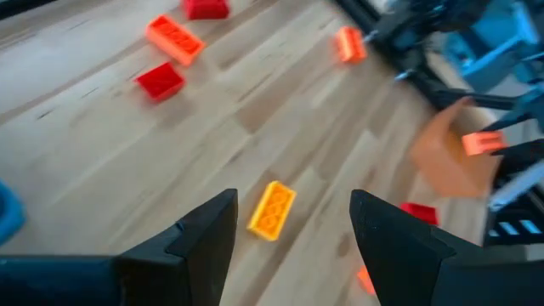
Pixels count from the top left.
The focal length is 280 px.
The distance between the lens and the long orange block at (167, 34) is 35 cm.
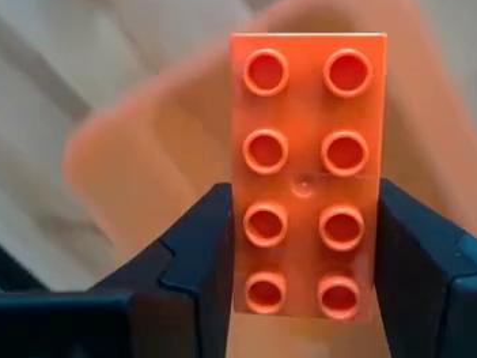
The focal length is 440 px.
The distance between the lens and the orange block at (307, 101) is 9 cm.
